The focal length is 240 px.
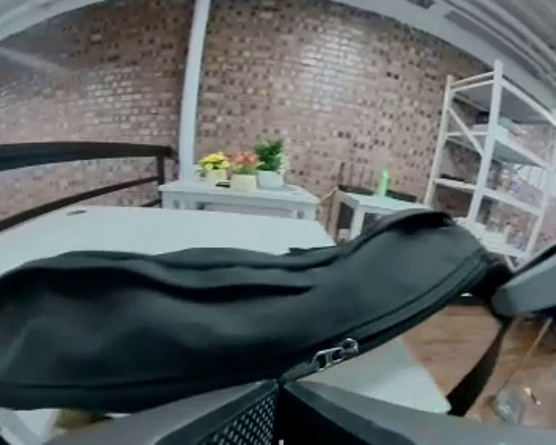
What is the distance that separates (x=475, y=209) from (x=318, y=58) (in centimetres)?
165.9

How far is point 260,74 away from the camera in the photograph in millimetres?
1792

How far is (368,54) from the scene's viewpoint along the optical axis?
1768 mm

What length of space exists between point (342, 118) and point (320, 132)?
220 millimetres

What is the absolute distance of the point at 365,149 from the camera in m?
1.962

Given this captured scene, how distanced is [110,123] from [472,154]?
131.18 inches

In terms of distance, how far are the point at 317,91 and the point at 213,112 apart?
832mm

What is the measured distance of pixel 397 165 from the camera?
199.9cm

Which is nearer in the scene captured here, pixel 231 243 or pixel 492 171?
pixel 231 243

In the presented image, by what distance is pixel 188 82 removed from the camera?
1635 mm

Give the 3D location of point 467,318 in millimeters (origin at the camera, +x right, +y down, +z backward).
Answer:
(1636, 759, -1583)

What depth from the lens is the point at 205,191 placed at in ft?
3.780

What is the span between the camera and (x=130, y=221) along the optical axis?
0.535 m

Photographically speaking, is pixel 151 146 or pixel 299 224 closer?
pixel 299 224

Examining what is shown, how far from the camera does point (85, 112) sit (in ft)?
5.708

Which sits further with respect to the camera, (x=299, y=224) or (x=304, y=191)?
(x=304, y=191)

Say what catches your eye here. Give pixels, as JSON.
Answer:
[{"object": "bag", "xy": [188, 311]}]

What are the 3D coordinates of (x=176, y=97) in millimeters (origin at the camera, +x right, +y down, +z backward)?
(-810, -1031, -1792)
